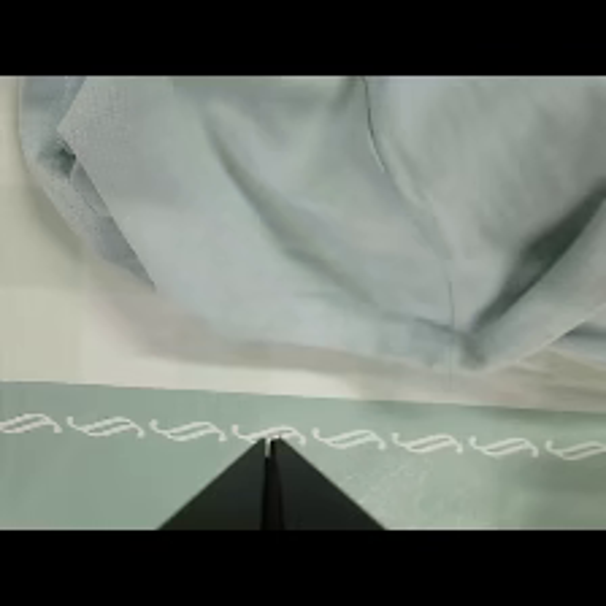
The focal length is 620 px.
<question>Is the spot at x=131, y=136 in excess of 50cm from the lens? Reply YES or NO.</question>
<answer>NO</answer>
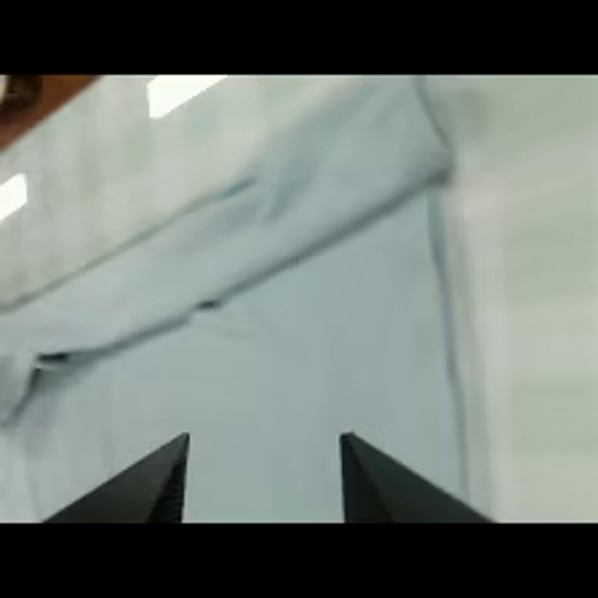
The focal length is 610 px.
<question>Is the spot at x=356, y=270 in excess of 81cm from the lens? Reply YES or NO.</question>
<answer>NO</answer>
